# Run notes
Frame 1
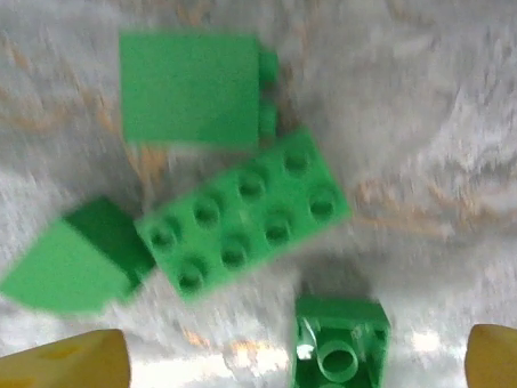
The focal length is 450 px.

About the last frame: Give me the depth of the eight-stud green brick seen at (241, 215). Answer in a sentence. The eight-stud green brick seen at (241, 215) has a depth from the camera of 0.143 m.
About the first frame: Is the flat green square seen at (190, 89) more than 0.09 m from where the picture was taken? Yes.
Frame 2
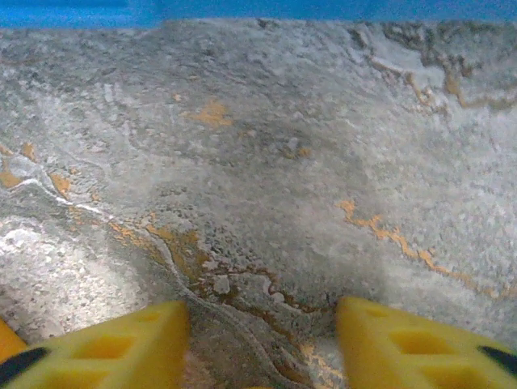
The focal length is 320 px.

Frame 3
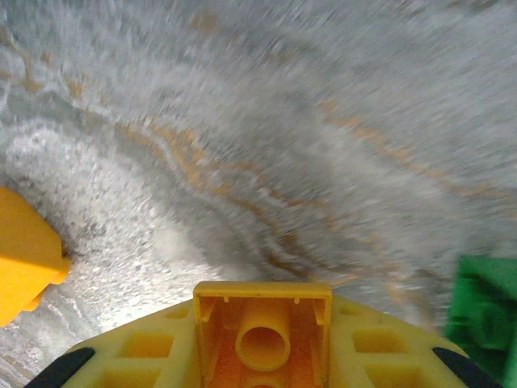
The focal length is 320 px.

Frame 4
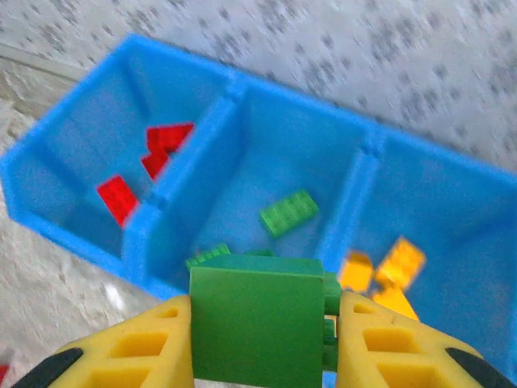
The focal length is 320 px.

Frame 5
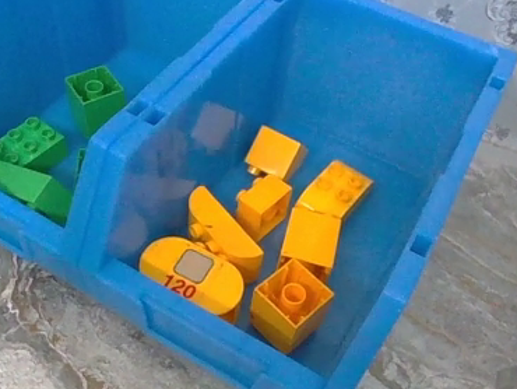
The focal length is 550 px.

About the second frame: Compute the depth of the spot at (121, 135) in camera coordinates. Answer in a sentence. In camera coordinates, the spot at (121, 135) has a depth of 0.089 m.
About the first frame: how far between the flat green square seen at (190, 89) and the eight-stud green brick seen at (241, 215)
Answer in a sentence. The 3D distance between the flat green square seen at (190, 89) and the eight-stud green brick seen at (241, 215) comes to 0.042 m.
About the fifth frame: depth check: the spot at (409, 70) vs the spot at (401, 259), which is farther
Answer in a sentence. Of the spot at (409, 70) and the spot at (401, 259), the one farther from the camera is the spot at (409, 70).
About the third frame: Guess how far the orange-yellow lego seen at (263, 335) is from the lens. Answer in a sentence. The distance between the lens and the orange-yellow lego seen at (263, 335) is 0.083 m.
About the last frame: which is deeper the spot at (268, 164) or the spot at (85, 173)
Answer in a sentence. Measured from the camera, the farther of the spot at (268, 164) and the spot at (85, 173) is the spot at (268, 164).
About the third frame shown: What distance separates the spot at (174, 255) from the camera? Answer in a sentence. The estimated depth of the spot at (174, 255) from the camera is 0.113 m.
